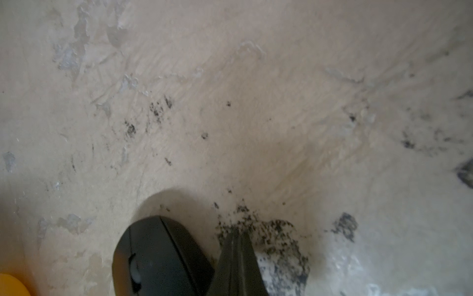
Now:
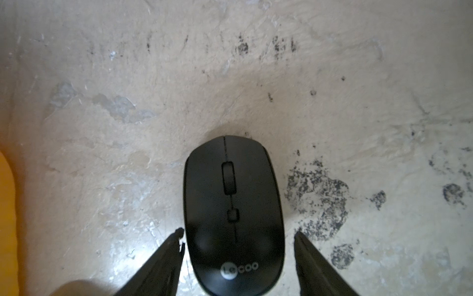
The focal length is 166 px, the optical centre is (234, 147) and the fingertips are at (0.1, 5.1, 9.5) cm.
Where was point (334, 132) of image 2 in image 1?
[244, 166]
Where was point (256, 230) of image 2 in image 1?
out of view
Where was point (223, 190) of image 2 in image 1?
[132, 288]
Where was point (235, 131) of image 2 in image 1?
[152, 208]
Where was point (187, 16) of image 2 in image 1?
[88, 129]
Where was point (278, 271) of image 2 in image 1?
out of view
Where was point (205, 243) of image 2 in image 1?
out of view
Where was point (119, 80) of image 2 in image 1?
[66, 202]
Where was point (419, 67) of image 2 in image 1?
[317, 34]
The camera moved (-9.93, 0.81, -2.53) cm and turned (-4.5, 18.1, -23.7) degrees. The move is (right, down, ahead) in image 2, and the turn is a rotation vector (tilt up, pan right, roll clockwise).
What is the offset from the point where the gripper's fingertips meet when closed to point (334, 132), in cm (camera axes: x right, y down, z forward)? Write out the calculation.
Same point in image 1: (244, 166)
Lens distortion: small
With the camera's turn undone = (244, 166) rotated by (4.5, -18.1, 23.7) degrees = (186, 145)
Disparity in x = 186 - 334 = -148 px
Pixels from centre = 186 - 234 = -48 px
Depth = (focal length * move right - pixels from centre * move ahead) / disparity = (166 * (-9.93) - (-48) * (-2.53)) / (-148) = (-1648.38 - 121.44) / (-148) = -1769.82 / (-148) = 12.0 cm
Right of the camera = (x - centre x) * depth / focal length = (334 - 234) * 12.0 / 166 = 7.2 cm
Down from the camera = (y - centre y) * depth / focal length = (132 - 147) * 12.0 / 166 = -1.1 cm
From the fingertips = (right, down, depth) - fingertips = (7.2, -1.1, 12.0) - (0.1, 5.1, 9.5) = (7.1, -6.2, 2.5) cm
Between the fingers? no
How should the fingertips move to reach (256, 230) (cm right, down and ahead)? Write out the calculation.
Same point in image 1: out of view, so can't triangulate
Depth ~ 9.0 cm
Right of the camera ~ 1.2 cm
Down from the camera ~ 4.2 cm
From the fingertips = (right, down, depth) - fingertips = (1.2, 4.2, 9.0) - (0.1, 5.1, 9.5) = (1.1, -0.9, -0.5) cm
Between the fingers? maybe
